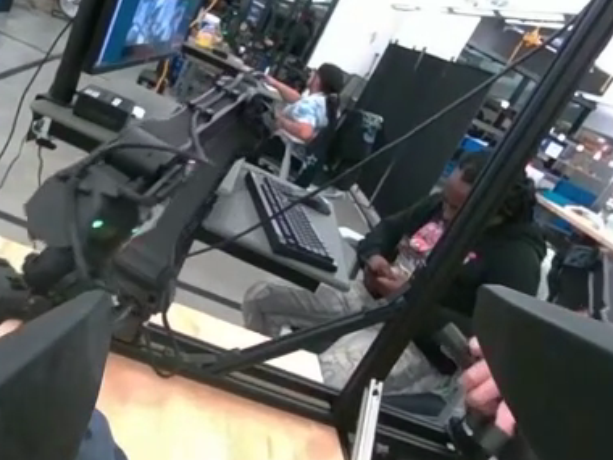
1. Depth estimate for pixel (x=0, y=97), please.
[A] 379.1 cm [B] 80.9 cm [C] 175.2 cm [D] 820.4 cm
A
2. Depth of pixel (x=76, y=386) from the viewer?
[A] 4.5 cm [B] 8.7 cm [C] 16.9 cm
B
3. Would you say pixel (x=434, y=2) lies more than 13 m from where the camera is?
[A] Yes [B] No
B
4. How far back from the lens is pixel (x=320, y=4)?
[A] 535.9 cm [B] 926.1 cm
A
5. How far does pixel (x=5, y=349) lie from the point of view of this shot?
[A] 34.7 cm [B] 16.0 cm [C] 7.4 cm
C
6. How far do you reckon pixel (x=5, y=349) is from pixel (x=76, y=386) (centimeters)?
1.7 cm
